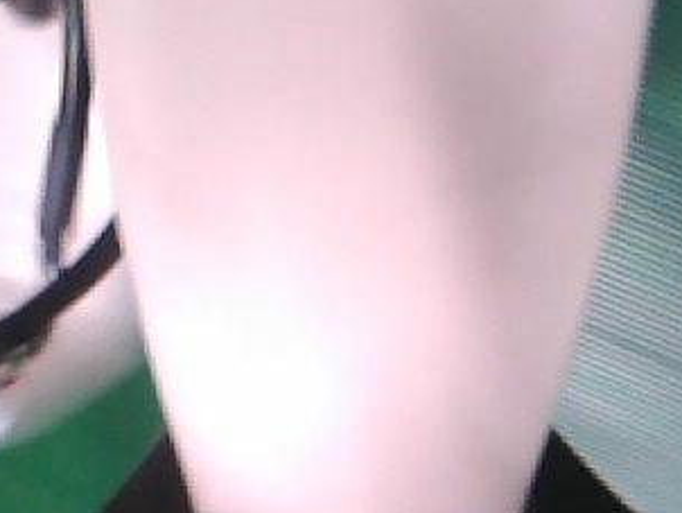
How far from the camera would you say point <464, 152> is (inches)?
3.2 in
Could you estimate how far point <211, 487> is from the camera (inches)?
3.6 in
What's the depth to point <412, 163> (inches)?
3.2 in
